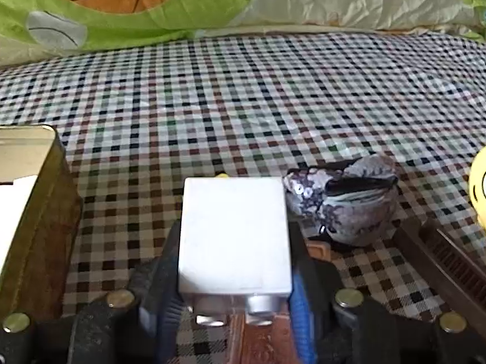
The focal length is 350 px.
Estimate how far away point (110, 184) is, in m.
0.208
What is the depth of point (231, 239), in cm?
9.7
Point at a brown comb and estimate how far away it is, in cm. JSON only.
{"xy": [467, 274], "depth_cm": 14.1}
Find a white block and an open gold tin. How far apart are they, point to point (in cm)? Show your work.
White block: pixel (233, 234), depth: about 9.8 cm
Open gold tin: pixel (62, 188), depth: about 16.3 cm
Gap across the image: about 8.8 cm
Depth gap = 16.3 - 9.8 = 6.5 cm
Distance = sqrt(gap across the image^2 + depth gap^2) = sqrt(8.8^2 + 6.5^2) = 10.9 cm
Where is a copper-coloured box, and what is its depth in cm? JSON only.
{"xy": [273, 359], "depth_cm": 11.4}
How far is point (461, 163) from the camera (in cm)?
23.0
